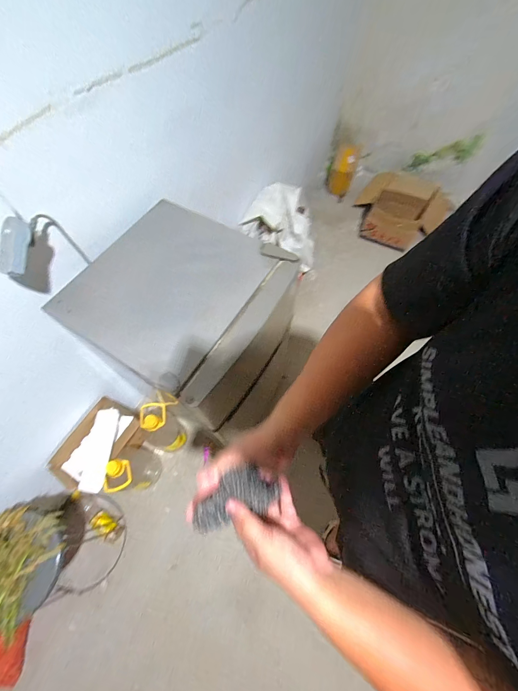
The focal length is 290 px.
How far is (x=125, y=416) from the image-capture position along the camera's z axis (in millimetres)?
1134

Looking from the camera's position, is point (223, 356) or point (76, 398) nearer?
point (223, 356)

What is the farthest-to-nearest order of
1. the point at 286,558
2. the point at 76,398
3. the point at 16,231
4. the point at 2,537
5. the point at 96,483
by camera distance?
the point at 76,398, the point at 96,483, the point at 2,537, the point at 16,231, the point at 286,558

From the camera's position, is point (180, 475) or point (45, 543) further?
point (180, 475)

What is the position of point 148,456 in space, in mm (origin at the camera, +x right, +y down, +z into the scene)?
(-526, 531, 1371)

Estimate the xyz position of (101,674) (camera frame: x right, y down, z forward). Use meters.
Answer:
(-0.575, 1.204, 1.040)

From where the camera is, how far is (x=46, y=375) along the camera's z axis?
130.2 cm

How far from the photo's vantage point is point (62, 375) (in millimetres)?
1332

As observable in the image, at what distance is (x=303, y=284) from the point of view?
5.574ft

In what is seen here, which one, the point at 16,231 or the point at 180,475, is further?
the point at 180,475

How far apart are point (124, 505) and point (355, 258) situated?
6.023 feet

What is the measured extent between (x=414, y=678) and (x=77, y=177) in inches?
42.59

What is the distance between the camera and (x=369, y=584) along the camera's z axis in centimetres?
32.6

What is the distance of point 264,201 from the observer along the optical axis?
1.471 meters

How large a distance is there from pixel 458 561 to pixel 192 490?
1.296 metres

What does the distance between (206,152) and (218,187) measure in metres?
0.146

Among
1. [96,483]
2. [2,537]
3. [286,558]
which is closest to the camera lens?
[286,558]

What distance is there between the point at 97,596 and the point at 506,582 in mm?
1537

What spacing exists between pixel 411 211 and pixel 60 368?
1.960 meters

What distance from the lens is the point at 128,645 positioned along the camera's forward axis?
1091mm

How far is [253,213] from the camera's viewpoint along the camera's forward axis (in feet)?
4.735

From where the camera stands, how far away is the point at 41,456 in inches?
53.20

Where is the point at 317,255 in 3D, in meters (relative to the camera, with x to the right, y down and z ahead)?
(0.359, -0.553, 1.787)
